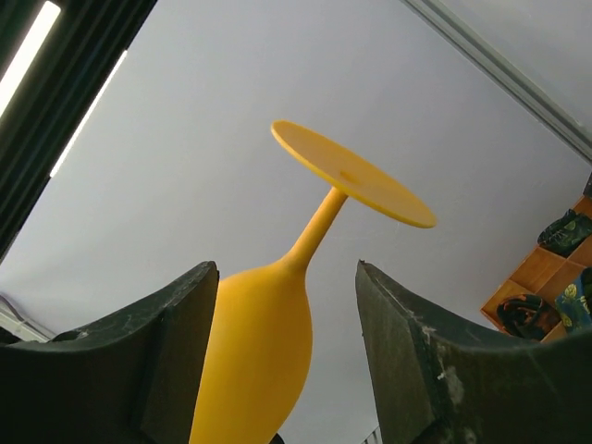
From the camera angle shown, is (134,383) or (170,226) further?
(170,226)

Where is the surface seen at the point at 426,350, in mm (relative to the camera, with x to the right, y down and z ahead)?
(27, 25, 73)

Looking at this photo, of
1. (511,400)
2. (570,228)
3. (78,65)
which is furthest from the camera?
(78,65)

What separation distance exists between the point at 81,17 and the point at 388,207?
2.864 m

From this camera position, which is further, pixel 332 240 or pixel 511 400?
pixel 332 240

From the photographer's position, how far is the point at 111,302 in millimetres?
812

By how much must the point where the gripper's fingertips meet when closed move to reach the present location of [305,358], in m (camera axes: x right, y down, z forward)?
(0.009, 0.046, 0.026)

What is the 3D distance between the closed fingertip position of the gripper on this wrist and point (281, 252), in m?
0.631

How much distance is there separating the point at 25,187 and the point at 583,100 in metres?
3.328

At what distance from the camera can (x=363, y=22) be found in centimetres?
68.4

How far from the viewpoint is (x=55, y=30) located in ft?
7.342

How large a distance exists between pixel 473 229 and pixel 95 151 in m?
0.802

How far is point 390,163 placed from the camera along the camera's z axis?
737 mm

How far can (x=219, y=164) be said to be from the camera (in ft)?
2.440

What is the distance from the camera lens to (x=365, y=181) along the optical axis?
141 mm

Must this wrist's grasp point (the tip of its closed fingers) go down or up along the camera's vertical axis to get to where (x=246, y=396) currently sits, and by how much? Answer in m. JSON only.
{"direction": "down", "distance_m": 0.057}

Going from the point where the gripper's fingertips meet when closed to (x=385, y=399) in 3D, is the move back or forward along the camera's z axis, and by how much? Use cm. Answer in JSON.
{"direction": "back", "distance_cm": 4.5}

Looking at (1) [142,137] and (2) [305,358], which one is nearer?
(2) [305,358]

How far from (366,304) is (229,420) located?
0.084 m

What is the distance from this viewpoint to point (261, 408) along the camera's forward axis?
0.538ft

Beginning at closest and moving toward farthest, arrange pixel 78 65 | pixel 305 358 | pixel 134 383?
pixel 134 383 < pixel 305 358 < pixel 78 65

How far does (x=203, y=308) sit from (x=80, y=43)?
2.840 meters

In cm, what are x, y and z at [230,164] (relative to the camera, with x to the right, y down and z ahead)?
(-12.3, -12.7, 74.3)

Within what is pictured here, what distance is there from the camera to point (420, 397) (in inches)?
2.99

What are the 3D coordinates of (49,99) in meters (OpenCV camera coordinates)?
(-1.577, -0.828, 2.345)

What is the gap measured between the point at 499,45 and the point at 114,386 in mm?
787

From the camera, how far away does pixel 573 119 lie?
2.242ft
